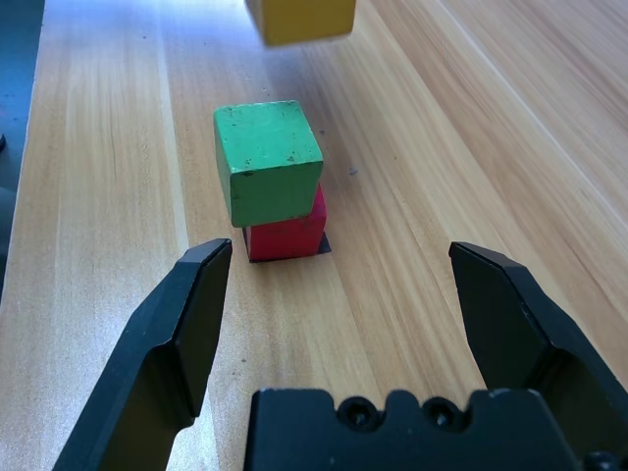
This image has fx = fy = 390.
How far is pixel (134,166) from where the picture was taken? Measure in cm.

24.6 cm.

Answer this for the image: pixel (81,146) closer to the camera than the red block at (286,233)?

No.

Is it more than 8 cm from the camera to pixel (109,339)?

Yes.

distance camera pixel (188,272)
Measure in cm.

9.7 cm.

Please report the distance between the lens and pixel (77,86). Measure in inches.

11.0 in.

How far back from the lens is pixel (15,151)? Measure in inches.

45.6 in.

